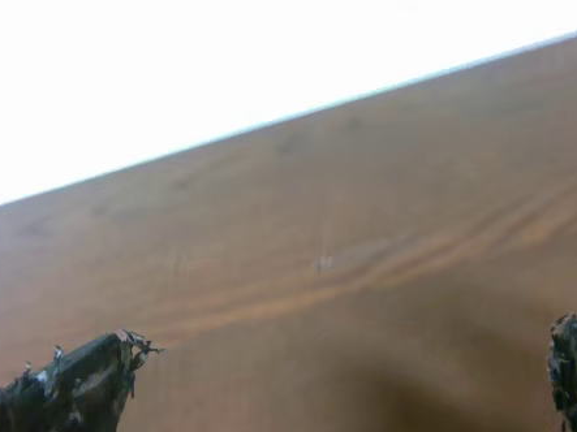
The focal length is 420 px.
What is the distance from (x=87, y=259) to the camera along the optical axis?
0.465 meters

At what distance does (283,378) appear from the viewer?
28.2 cm

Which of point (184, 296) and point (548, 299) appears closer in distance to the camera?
point (548, 299)

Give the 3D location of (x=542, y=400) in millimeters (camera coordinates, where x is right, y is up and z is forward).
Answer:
(141, -102, 219)

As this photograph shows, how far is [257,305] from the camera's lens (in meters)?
0.341

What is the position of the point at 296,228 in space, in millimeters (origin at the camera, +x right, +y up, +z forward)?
(9, -12, 404)

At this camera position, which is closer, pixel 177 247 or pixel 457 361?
pixel 457 361

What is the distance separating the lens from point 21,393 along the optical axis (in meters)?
0.070

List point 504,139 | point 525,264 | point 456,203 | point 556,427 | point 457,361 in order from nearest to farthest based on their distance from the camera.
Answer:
point 556,427
point 457,361
point 525,264
point 456,203
point 504,139

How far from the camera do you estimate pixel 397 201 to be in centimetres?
39.1

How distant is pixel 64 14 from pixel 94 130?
0.470 ft

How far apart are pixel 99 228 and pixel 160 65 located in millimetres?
217

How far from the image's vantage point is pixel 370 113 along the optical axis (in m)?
0.542

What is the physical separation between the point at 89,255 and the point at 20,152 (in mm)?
243

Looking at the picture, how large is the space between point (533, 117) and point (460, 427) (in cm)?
35.0

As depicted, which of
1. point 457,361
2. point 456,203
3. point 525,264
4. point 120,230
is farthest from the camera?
point 120,230

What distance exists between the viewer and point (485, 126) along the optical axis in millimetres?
445

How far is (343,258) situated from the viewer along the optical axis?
0.353 m

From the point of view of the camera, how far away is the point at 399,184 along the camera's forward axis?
0.410 metres

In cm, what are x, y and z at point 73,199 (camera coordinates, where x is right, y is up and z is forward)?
(-28.3, 2.1, 59.1)

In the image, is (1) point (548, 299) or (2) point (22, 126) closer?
(1) point (548, 299)

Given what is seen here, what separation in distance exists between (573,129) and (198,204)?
40.3cm

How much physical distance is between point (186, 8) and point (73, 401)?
0.531 m
